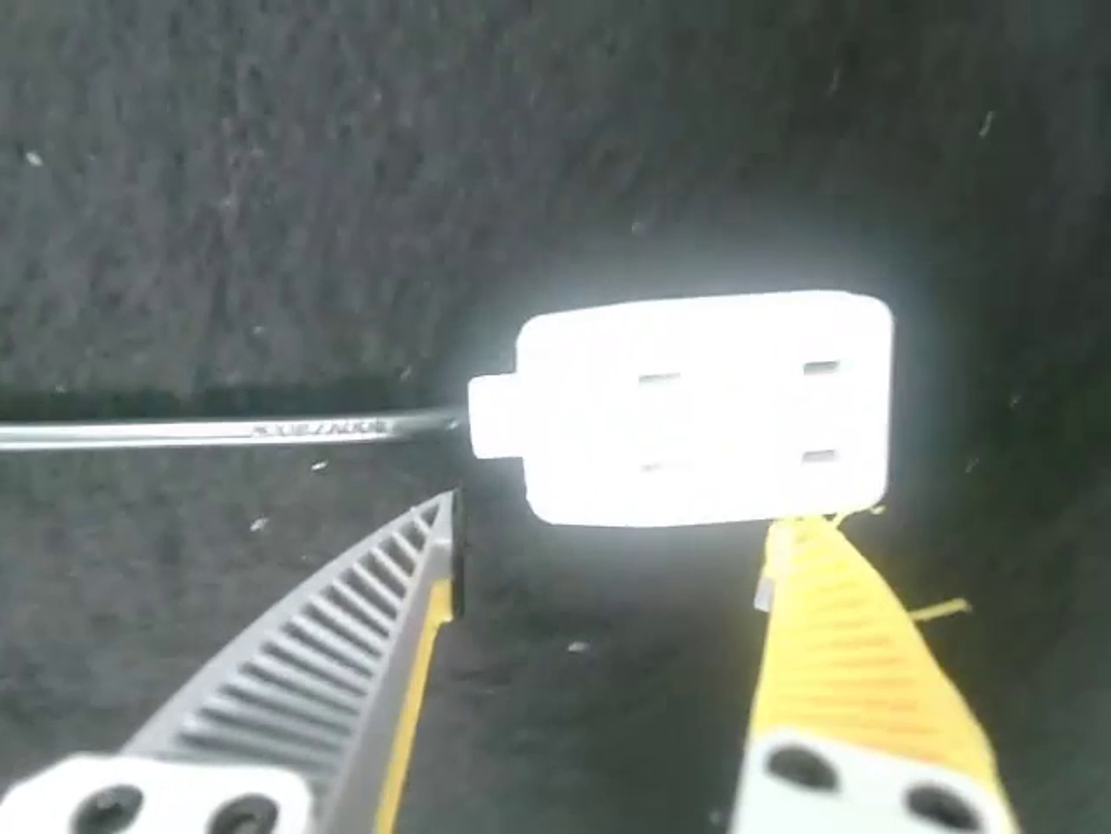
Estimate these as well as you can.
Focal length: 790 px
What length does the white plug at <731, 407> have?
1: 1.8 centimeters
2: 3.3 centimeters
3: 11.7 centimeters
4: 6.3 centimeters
4
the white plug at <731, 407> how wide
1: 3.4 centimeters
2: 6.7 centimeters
1
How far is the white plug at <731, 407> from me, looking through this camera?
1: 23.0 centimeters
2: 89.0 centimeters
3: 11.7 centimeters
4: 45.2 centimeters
3
